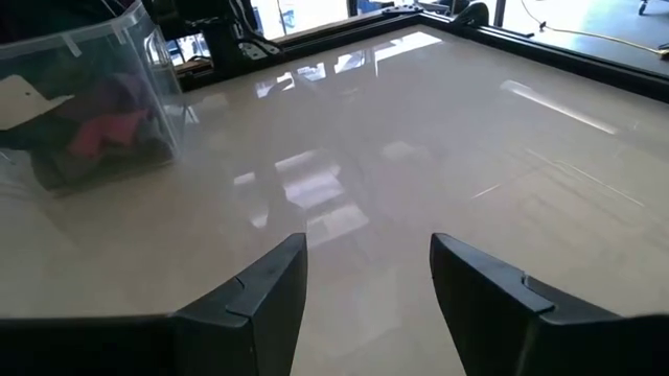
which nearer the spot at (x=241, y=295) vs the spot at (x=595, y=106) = spot at (x=241, y=295)
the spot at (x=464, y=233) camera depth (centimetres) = 25
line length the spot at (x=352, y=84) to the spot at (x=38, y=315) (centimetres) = 41
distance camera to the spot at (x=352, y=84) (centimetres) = 48
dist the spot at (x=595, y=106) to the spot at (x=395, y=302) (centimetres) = 31
